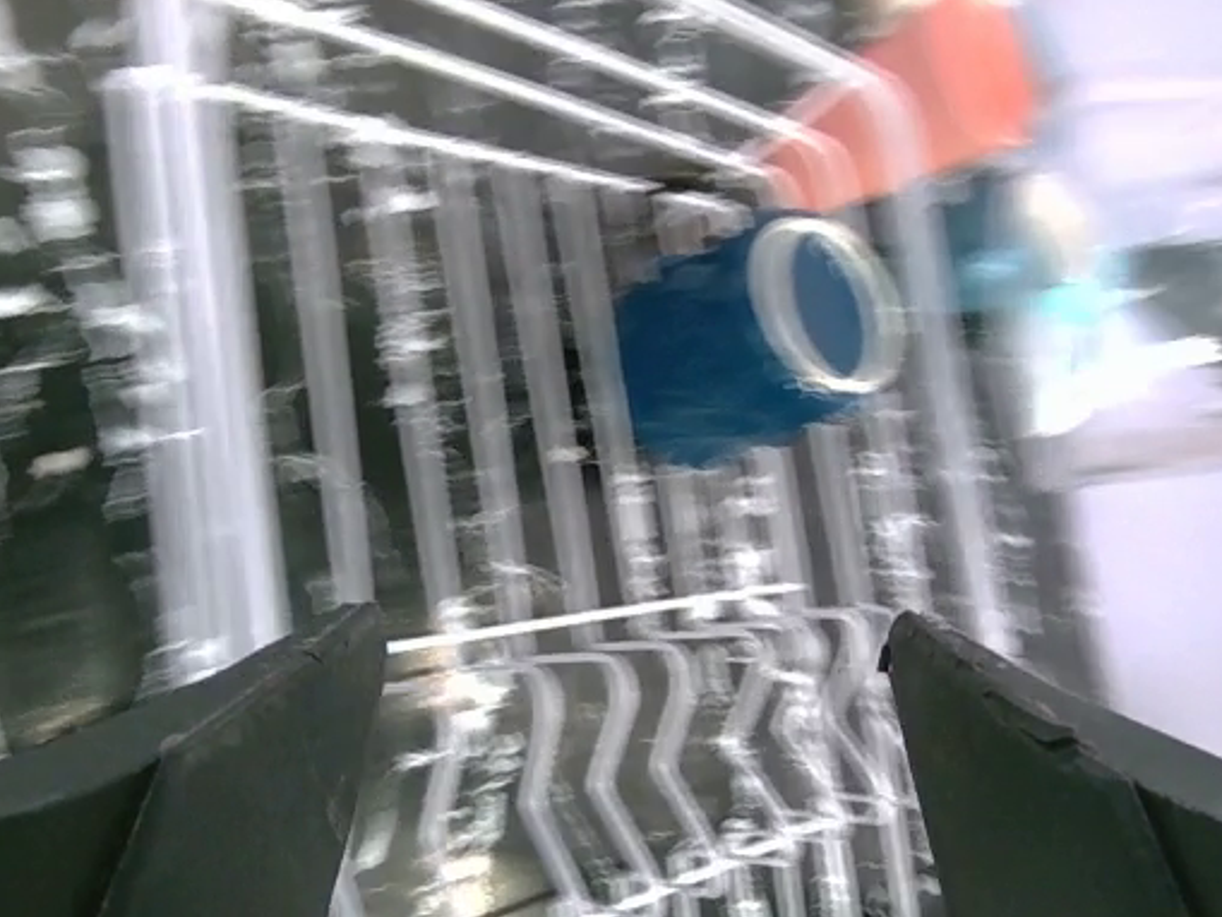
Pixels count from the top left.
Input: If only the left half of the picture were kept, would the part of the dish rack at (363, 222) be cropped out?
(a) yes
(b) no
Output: (b) no
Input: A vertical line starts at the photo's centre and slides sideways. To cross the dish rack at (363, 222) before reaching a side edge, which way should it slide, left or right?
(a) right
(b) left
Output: (b) left
